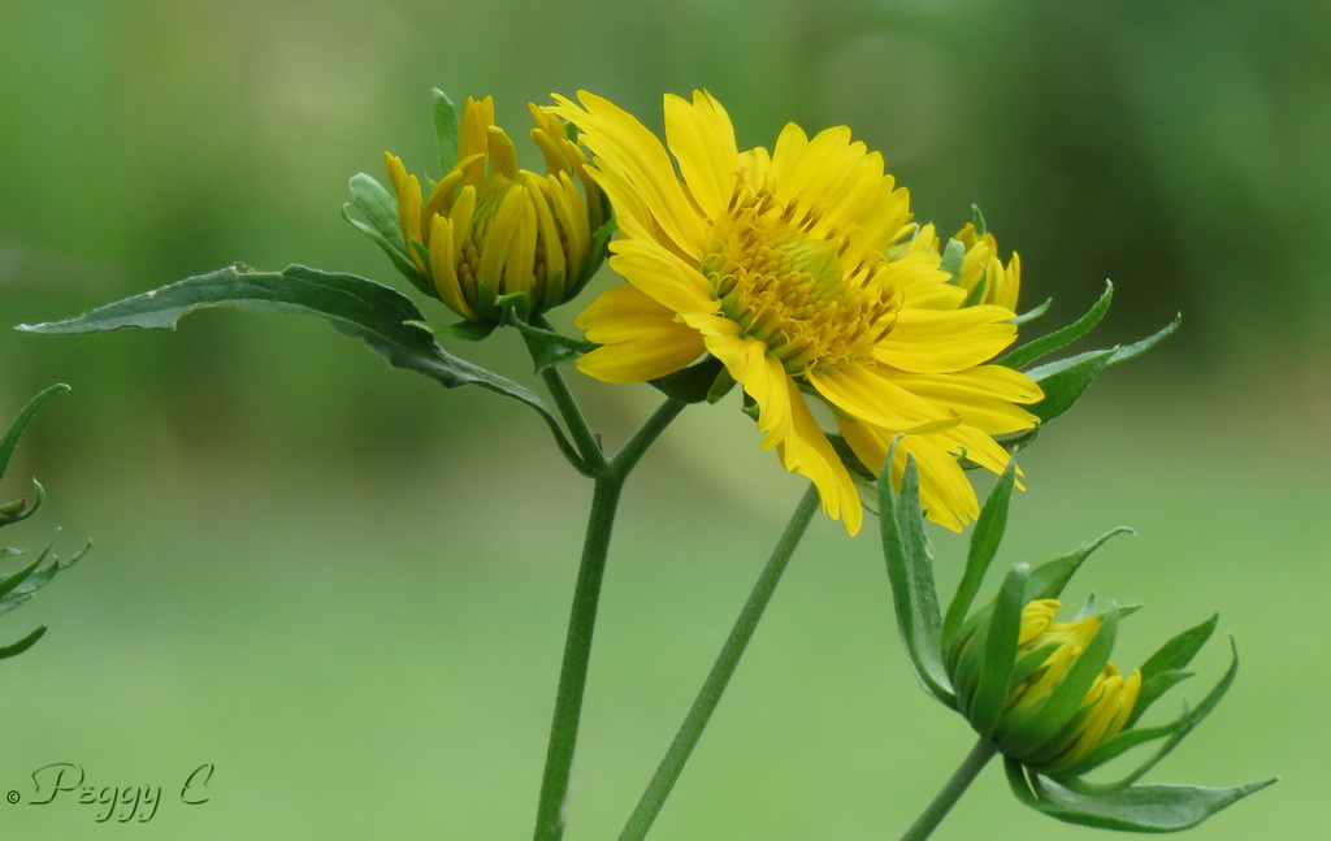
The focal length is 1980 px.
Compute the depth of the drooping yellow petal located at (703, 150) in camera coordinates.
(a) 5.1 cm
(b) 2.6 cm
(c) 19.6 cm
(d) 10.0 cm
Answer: (c)
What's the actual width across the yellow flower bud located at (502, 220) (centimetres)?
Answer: 2.0 cm
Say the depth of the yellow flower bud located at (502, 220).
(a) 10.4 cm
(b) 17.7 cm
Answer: (b)
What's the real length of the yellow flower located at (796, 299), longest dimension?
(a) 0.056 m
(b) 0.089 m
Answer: (a)
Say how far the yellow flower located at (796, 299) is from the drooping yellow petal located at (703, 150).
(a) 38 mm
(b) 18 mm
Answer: (b)
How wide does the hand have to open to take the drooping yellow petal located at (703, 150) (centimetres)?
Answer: 0.6 cm
